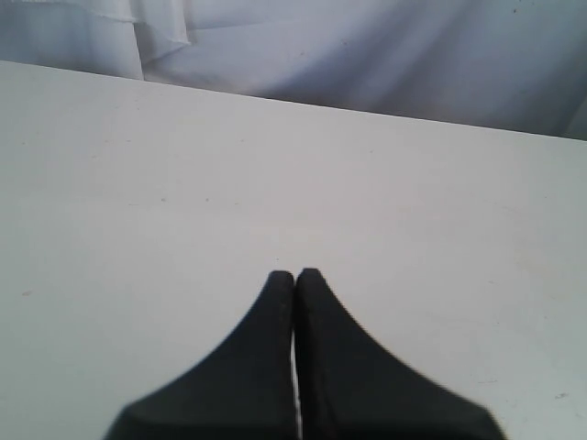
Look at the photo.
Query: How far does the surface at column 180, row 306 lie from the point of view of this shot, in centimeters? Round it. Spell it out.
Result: thirty-four centimetres
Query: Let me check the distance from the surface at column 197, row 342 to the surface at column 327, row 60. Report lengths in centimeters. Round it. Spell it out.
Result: sixty-four centimetres
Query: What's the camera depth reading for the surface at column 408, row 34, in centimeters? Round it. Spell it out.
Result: eighty-one centimetres
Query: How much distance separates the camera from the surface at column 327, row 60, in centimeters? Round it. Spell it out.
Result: eighty-three centimetres
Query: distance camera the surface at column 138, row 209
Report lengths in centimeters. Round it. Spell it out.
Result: forty-three centimetres
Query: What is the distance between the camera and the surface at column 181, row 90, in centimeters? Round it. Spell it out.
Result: sixty-eight centimetres
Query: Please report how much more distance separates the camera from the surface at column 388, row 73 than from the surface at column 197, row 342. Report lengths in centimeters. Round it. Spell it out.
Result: fifty-three centimetres
